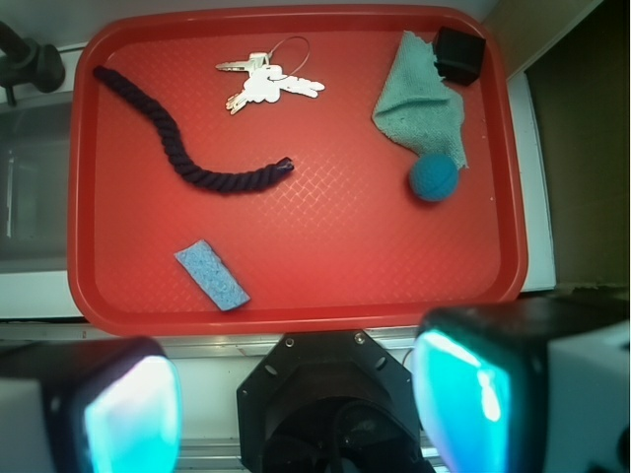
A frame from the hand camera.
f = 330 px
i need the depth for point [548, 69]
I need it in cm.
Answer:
28.0 centimeters
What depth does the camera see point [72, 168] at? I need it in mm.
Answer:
281 millimeters
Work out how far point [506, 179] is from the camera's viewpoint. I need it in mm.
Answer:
289 millimeters
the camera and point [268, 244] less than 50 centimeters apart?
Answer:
yes
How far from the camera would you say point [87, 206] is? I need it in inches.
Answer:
11.3 inches
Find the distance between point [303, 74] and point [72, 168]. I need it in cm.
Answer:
22.9 centimeters
